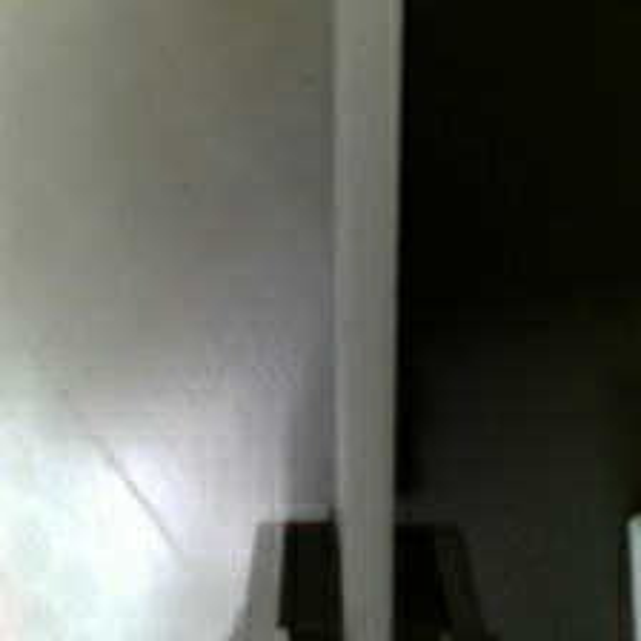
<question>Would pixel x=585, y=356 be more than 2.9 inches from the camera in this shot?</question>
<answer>yes</answer>
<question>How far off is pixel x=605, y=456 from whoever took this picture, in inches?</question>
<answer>Seen from the camera, pixel x=605, y=456 lies at a depth of 4.0 inches.</answer>
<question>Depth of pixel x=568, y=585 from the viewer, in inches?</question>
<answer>The distance from the camera to pixel x=568, y=585 comes out to 4.2 inches.</answer>
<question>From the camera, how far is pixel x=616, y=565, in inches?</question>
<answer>The range from the camera to pixel x=616, y=565 is 4.2 inches.</answer>
